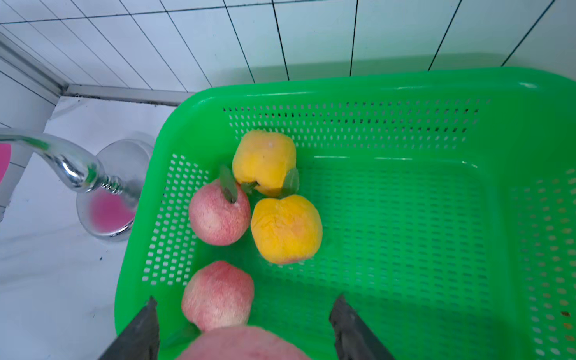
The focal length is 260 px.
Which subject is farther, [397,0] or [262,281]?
[262,281]

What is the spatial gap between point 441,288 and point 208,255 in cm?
24.7

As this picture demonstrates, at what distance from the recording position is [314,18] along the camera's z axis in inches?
9.97

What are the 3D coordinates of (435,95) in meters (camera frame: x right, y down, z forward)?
(0.123, -0.068, 0.245)

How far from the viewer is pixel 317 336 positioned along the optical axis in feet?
0.92

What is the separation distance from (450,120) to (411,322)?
0.595 ft

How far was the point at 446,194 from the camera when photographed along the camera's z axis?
30.8 cm

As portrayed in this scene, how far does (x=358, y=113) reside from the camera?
0.27 meters

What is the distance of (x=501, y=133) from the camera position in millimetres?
264

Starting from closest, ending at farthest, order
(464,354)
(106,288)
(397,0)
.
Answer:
(397,0), (464,354), (106,288)

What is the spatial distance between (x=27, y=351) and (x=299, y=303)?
0.38m

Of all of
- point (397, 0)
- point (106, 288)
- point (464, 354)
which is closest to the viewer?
point (397, 0)

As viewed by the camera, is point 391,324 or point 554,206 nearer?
point 554,206

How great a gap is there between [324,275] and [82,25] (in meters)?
0.43

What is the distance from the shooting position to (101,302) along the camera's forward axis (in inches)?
12.67

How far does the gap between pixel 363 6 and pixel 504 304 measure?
10.85 inches

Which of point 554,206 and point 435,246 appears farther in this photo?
point 435,246

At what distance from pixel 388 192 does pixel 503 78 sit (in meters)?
0.13

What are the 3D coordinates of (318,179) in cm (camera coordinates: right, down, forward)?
(3.4, -0.1, 33.0)

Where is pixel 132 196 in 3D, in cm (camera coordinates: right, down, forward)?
(-22.3, 2.2, 34.2)

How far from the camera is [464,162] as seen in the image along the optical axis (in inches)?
12.15

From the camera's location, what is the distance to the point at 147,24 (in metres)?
0.29

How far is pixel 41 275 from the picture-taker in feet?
1.13
